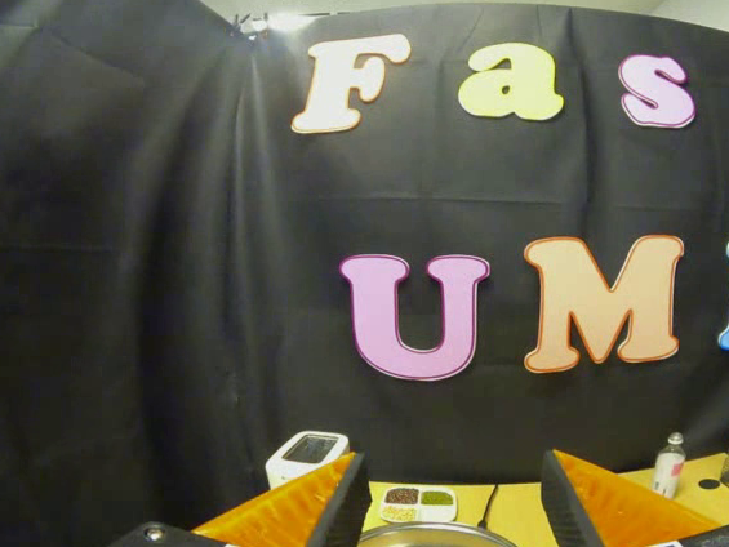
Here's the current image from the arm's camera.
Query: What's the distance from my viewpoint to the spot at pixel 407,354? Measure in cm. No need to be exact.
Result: 82
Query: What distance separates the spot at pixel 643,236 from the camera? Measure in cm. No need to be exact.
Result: 67
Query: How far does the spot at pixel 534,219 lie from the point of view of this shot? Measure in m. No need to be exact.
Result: 0.74
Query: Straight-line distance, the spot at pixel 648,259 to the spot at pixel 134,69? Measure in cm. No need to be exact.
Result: 116
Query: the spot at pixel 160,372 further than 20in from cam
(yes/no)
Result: yes
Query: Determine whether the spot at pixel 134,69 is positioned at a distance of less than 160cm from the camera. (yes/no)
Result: yes
